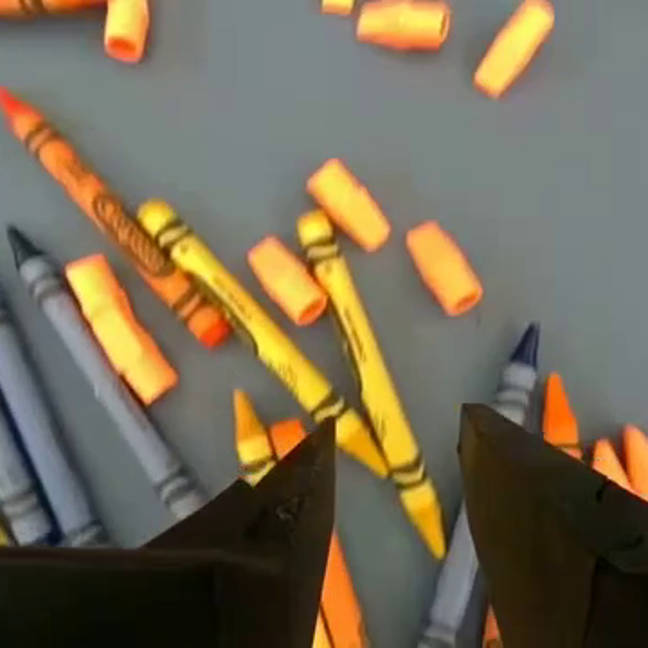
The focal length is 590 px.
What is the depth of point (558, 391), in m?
0.150
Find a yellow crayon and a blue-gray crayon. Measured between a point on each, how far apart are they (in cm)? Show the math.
Yellow crayon: at (314, 227), depth ≈ 15.2 cm
Blue-gray crayon: at (2, 458), depth ≈ 14.4 cm
Offset across the image ≈ 9.7 cm
Depth offset = 15.2 - 14.4 = 0.8 cm
Total distance = sqrt(offset across the image^2 + depth offset^2) = sqrt(9.7^2 + 0.8^2) = 9.7 cm
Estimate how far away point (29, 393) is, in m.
0.146
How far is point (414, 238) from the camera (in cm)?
15.5
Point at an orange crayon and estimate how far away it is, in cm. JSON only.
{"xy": [33, 132], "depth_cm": 15.4}
